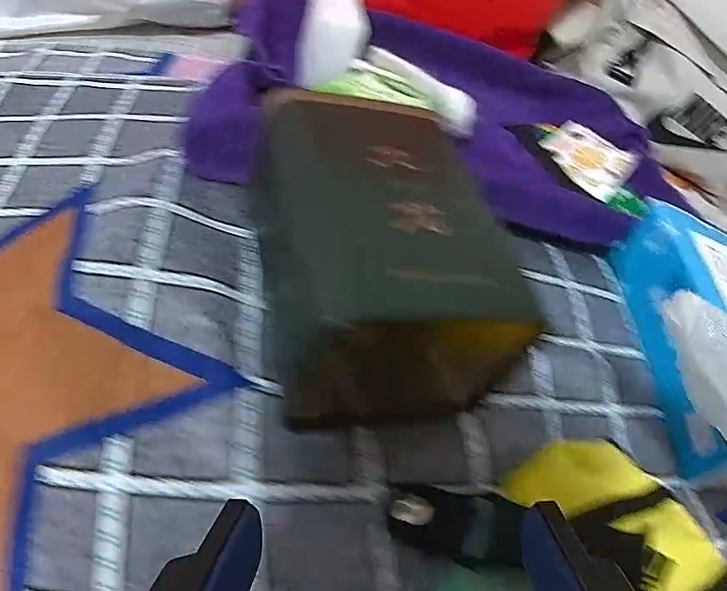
Question: Less than 23 centimetres from the camera: is that where the spot at pixel [656, 488] is?
A. Yes
B. No
Answer: A. Yes

Question: Depth estimate for the spot at pixel [59, 121], please.
A. 23.8 centimetres
B. 82.7 centimetres
C. 44.3 centimetres
Answer: A. 23.8 centimetres

Question: What distance is the spot at pixel [590, 224] from the camera at?
A. 50.0 centimetres
B. 28.3 centimetres
C. 88.3 centimetres
D. 16.0 centimetres
Answer: B. 28.3 centimetres

Question: Where along the depth axis is the spot at pixel [532, 223], counting from the camera?
A. 27.7 centimetres
B. 133.8 centimetres
C. 60.9 centimetres
D. 294.0 centimetres
Answer: A. 27.7 centimetres

Question: Does the spot at pixel [547, 530] appear closer to the camera than the spot at pixel [107, 292] in this picture?
A. No
B. Yes
Answer: B. Yes

